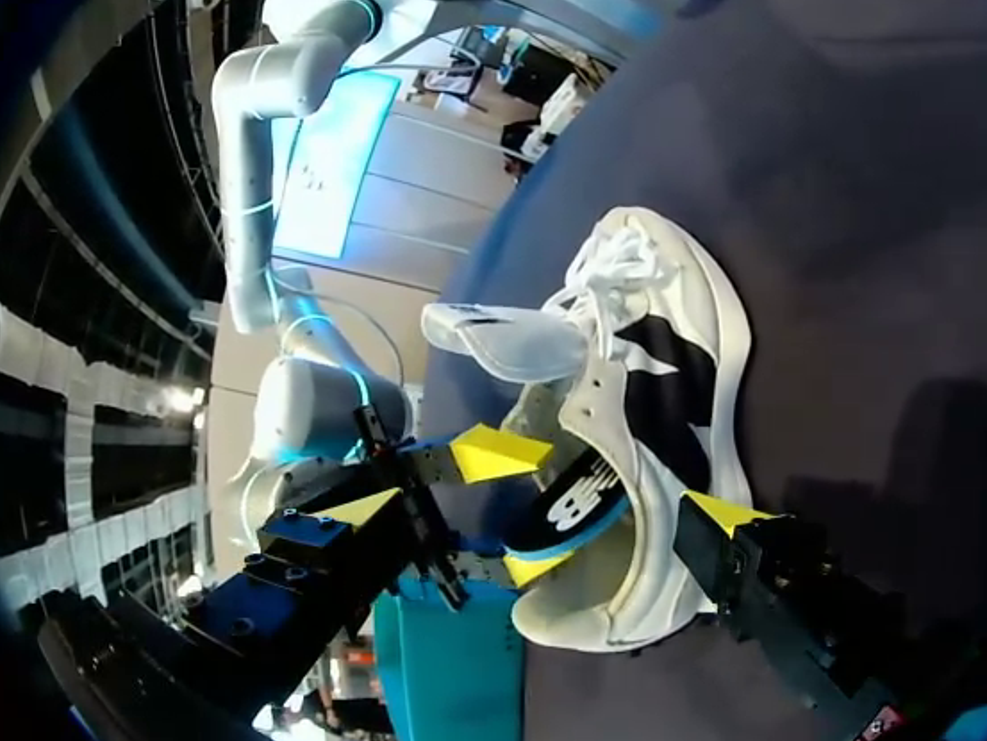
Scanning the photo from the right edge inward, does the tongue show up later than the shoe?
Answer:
yes
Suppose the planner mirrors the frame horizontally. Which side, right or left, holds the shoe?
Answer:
left
